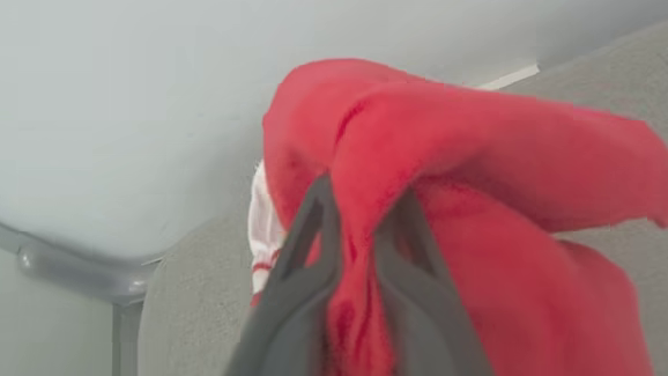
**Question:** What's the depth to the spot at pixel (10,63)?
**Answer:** 53.0 cm

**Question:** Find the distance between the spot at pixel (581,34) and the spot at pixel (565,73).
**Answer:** 20.1 cm

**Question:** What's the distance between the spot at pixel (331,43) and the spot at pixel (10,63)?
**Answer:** 29.5 cm

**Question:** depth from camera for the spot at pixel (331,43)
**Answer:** 56.8 cm

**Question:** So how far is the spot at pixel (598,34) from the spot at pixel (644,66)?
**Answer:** 21.6 cm

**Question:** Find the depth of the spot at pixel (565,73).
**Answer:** 44.9 cm

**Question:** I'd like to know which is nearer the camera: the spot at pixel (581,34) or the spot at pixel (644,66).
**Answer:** the spot at pixel (644,66)

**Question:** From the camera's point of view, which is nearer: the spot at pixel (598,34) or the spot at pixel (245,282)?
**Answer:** the spot at pixel (245,282)

